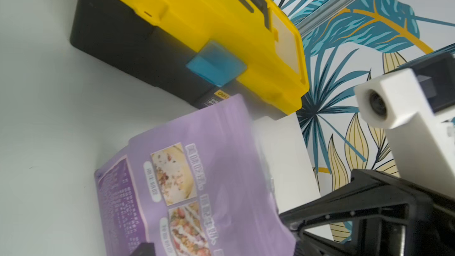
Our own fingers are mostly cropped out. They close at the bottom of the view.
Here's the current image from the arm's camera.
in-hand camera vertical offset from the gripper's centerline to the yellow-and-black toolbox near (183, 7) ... 96 mm up
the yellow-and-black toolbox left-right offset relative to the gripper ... 43 mm to the left
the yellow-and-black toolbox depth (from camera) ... 230 mm
